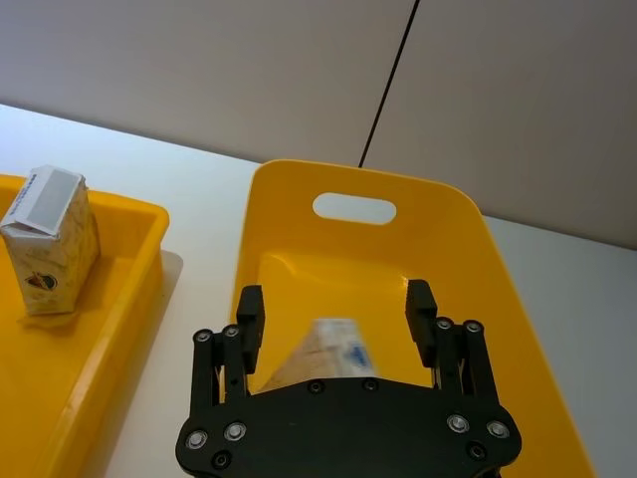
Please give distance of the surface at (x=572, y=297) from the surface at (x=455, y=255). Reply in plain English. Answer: ~23.3 cm
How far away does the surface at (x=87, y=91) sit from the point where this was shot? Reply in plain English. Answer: Roughly 46.2 cm from the viewpoint.
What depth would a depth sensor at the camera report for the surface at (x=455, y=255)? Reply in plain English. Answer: About 36.7 cm from the camera.
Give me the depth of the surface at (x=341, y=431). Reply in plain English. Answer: That's 10.3 cm.
